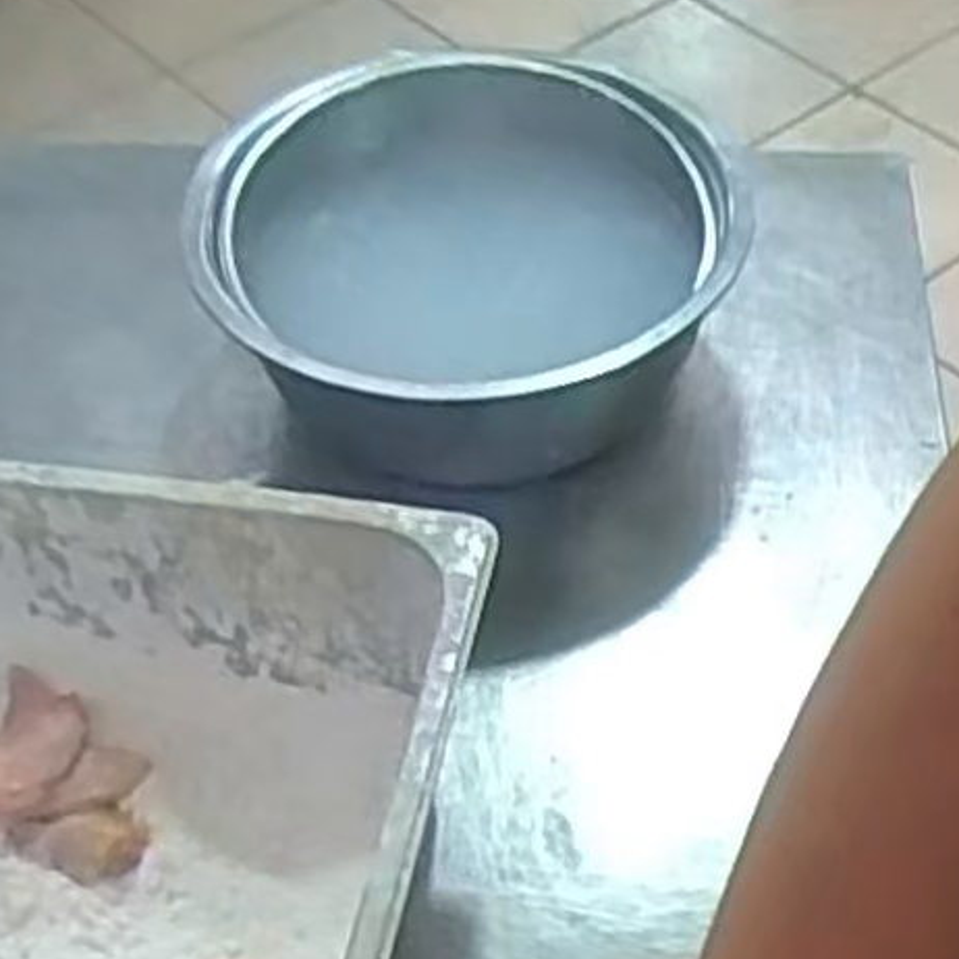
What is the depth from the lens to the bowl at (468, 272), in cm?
91.5
